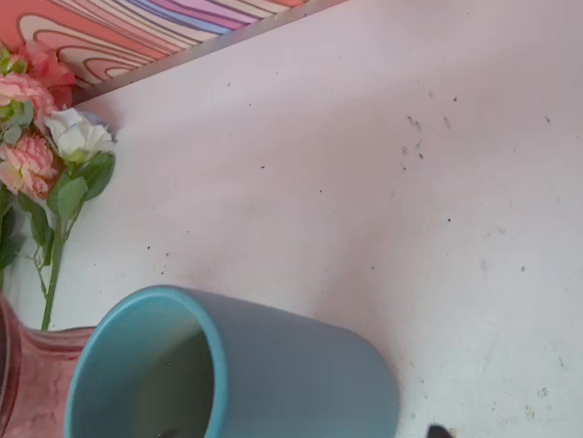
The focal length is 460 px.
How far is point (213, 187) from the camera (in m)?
0.466
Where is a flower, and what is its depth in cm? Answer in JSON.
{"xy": [28, 162], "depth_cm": 50.1}
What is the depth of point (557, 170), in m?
0.341
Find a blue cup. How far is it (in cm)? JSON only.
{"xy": [274, 390], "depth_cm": 17.3}
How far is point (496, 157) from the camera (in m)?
0.363
